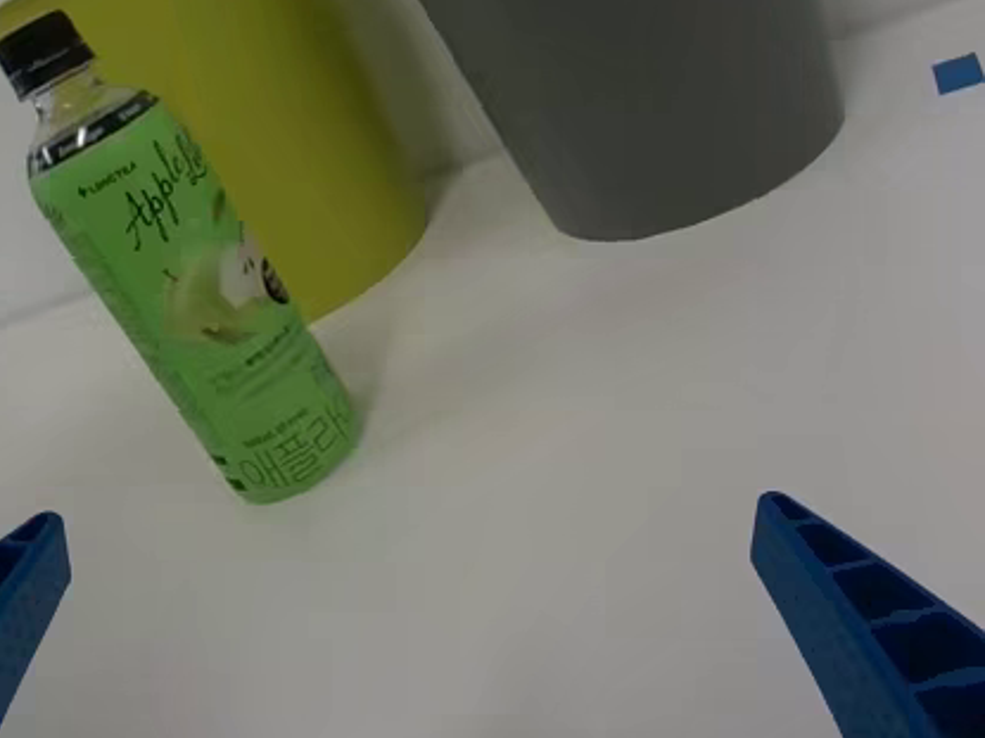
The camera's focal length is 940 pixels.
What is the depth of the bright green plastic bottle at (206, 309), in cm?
35.8
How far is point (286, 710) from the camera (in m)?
0.28
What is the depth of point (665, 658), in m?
0.24
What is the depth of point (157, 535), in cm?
40.6
